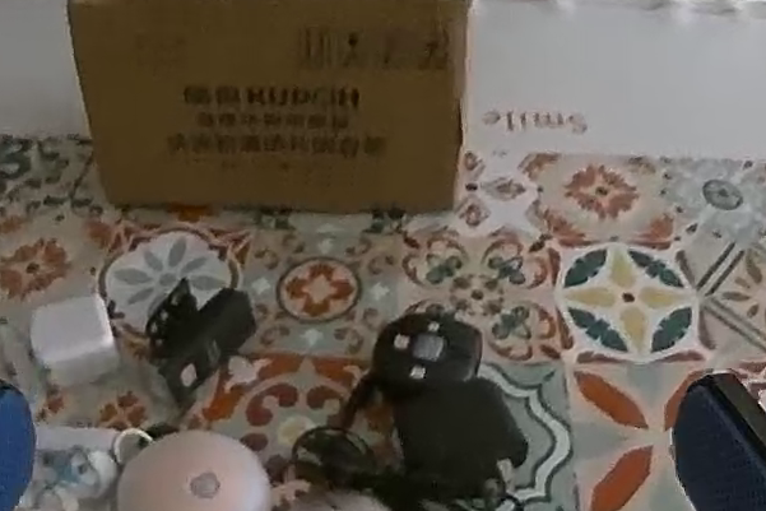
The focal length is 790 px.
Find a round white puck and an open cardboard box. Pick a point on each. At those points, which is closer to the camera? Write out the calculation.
Round white puck: pixel (196, 501), depth ≈ 31.4 cm
Open cardboard box: pixel (270, 87), depth ≈ 45.1 cm
Depths: 31.4 < 45.1
Answer: round white puck
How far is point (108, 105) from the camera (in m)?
0.46
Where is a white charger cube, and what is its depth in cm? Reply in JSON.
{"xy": [73, 338], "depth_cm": 39.3}
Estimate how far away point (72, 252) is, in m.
0.49
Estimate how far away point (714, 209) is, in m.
0.51
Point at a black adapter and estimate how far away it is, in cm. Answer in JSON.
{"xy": [200, 329], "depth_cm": 40.2}
